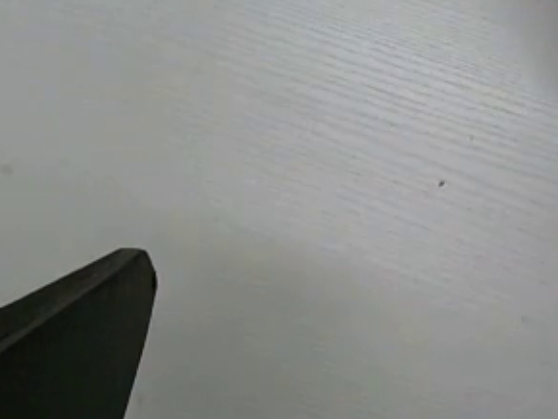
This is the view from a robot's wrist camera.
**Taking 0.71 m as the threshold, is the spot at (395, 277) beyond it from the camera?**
No

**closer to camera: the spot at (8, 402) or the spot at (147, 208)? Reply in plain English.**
The spot at (8, 402) is closest.

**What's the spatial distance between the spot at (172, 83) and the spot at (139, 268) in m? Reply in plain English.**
Approximately 0.231 m.

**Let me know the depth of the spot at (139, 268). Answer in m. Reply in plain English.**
About 0.151 m.

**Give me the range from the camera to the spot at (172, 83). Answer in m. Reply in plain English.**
0.370 m.

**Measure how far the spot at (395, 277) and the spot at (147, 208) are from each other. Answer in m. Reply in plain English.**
roughly 0.122 m

